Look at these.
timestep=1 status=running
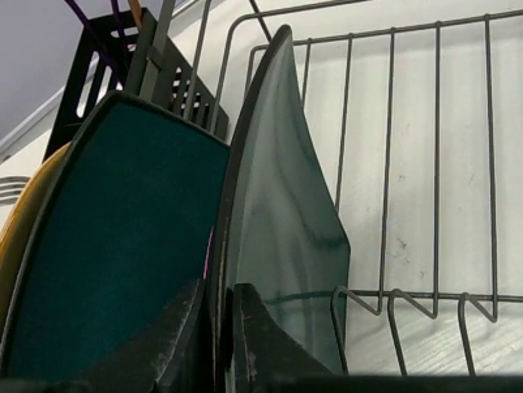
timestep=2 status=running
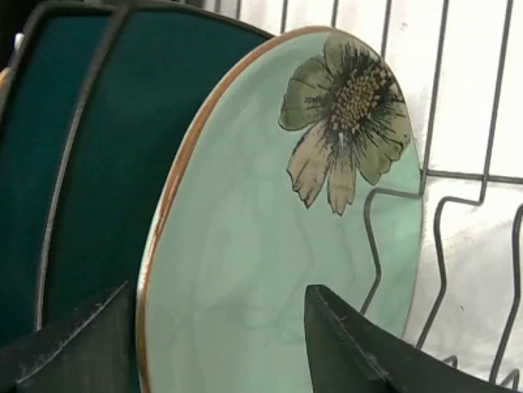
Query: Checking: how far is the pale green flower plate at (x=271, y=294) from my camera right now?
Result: 184 millimetres.
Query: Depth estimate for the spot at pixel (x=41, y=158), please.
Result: 162 millimetres.
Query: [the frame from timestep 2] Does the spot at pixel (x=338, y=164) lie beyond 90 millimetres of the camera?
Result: Yes.
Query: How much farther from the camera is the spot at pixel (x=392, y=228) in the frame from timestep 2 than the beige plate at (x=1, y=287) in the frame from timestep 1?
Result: 103 millimetres.
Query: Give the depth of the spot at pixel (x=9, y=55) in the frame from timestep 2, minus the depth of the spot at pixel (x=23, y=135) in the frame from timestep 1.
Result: -241 millimetres.
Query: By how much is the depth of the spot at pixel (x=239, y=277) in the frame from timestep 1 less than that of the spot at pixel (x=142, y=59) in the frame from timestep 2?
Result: 23 millimetres.
